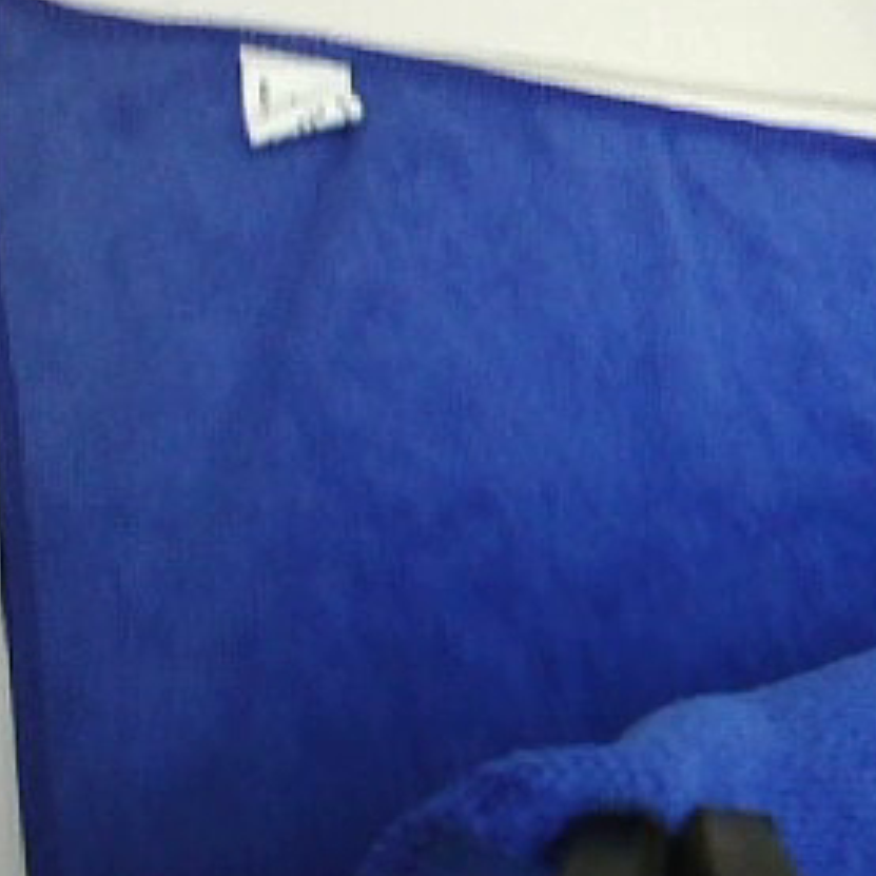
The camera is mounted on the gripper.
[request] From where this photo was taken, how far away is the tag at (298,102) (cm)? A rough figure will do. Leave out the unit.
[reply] 34
